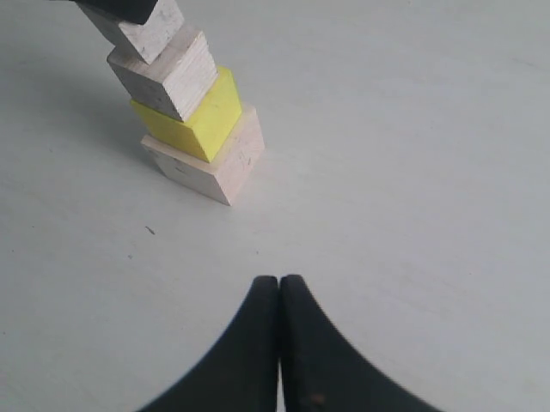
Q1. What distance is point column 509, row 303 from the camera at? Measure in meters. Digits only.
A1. 0.375

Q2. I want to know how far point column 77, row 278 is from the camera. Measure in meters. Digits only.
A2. 0.429

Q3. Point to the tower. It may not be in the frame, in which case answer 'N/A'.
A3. column 202, row 146

